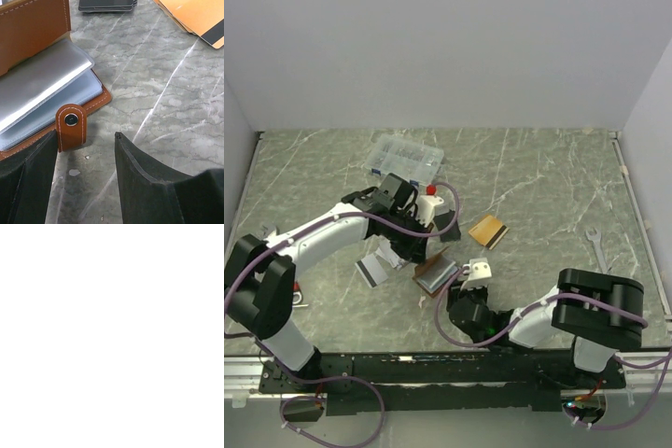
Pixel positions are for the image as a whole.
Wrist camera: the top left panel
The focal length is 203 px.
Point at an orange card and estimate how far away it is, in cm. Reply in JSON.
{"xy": [218, 19], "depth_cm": 18.2}
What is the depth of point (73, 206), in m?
0.147
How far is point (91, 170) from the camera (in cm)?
15.5
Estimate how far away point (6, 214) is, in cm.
6.3
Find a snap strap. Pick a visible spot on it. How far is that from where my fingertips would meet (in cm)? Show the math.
Where the fingertips would meet: pixel (85, 136), depth ≈ 14.9 cm
Snap strap: pixel (71, 126), depth ≈ 14.4 cm
Ahead = object depth - fingertip depth = 14.4 - 14.9 = -0.5 cm
Right of the fingertips ≈ -1.0 cm
Down from the fingertips ≈ -0.8 cm
Straight-line distance = sqrt(ahead^2 + right^2 + down^2) = sqrt((-0.5)^2 + (-1.0)^2 + (-0.8)^2) = 1.4 cm
